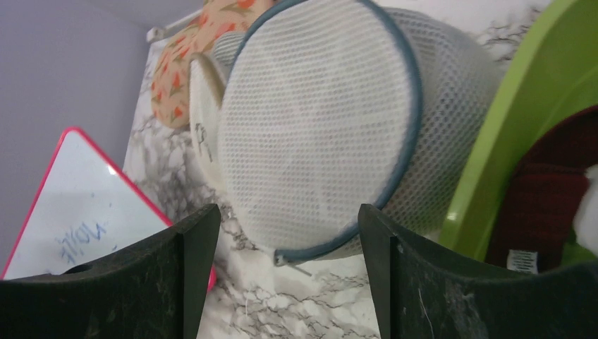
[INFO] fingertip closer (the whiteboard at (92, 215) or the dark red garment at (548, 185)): The dark red garment
